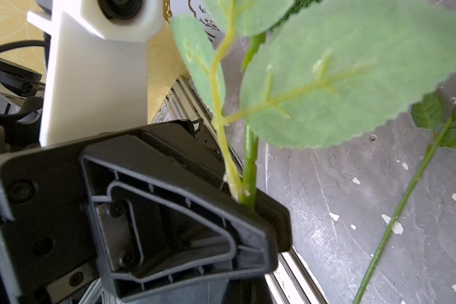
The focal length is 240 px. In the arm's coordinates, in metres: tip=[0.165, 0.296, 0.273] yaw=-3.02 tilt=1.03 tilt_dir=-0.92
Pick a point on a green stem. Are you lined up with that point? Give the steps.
Green stem: pixel (448, 124)
Going straight down, the gripper lands at: (390, 259)
Error right in the image ≈ 0.085 m
Error up in the image ≈ 0.134 m
Image right, in the arm's axes = (cos(yaw), sin(yaw)) = (cos(-3.02), sin(-3.02)) = (-0.993, -0.121)
Image up, in the arm's axes = (-sin(yaw), cos(yaw)) = (0.121, -0.993)
Move = error right * image right + error up * image up = 0.085 * (-0.993, -0.121) + 0.134 * (0.121, -0.993) = (-0.068, -0.143) m
New position = tip + move = (0.165, 0.296) + (-0.068, -0.143) = (0.097, 0.153) m
Length of the move = sqrt((-0.068)^2 + (-0.143)^2) = 0.158 m
Lined up (within 0.02 m)? 0.158 >= 0.02, so no
